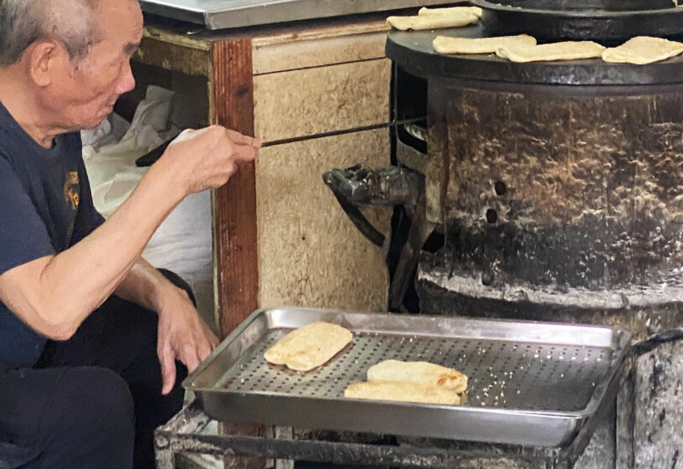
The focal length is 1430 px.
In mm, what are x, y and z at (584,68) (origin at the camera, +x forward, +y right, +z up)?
(2428, 413, 281)

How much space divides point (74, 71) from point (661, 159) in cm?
107

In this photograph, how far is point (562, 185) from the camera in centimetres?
251

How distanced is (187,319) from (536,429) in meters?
1.10

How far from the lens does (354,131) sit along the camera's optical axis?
3.34 m

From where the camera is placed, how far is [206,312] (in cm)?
368

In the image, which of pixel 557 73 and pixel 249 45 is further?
pixel 249 45

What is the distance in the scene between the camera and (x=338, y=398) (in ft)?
6.91

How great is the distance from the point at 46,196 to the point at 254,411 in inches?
33.7

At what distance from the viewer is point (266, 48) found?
3127mm

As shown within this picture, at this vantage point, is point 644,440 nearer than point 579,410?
No

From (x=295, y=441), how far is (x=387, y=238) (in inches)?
45.7

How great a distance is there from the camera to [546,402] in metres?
2.20

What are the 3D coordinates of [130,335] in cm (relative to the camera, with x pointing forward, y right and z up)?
(315, -46, -22)

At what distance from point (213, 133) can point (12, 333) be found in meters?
0.58

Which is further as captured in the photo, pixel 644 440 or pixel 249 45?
pixel 249 45

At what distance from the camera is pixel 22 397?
2.72m

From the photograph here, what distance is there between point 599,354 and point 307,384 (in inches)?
19.7

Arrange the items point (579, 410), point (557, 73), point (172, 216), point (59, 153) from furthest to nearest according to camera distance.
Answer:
point (172, 216) > point (59, 153) > point (557, 73) > point (579, 410)

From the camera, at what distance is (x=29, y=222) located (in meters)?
2.53

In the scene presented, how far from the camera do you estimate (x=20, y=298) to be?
2514 mm

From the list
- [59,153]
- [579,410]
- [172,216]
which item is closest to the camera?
[579,410]

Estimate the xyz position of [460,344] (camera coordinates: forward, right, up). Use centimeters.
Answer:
(248, 21, -19)
